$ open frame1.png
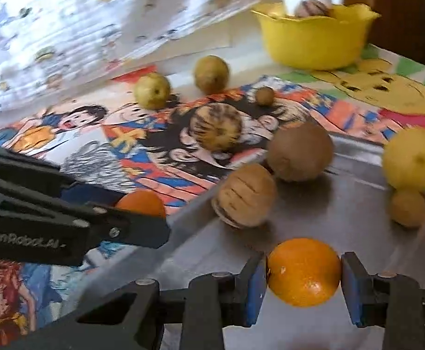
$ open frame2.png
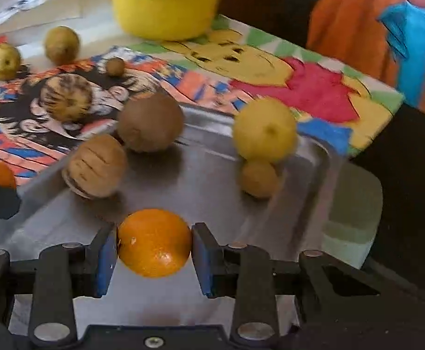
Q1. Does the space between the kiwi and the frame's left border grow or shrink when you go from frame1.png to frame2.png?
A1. Shrink.

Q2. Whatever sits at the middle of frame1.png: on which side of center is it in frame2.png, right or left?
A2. Left.

